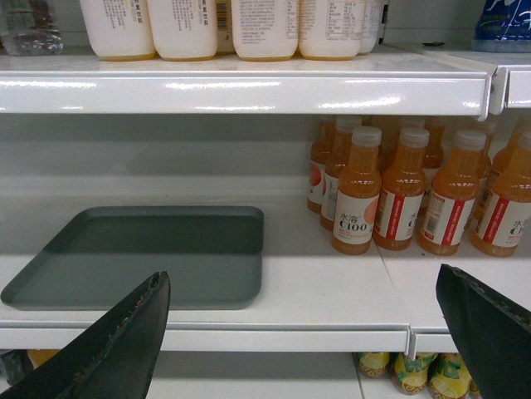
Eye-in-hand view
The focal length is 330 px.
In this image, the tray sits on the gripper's left.
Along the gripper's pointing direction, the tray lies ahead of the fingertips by 30.9 centimeters.
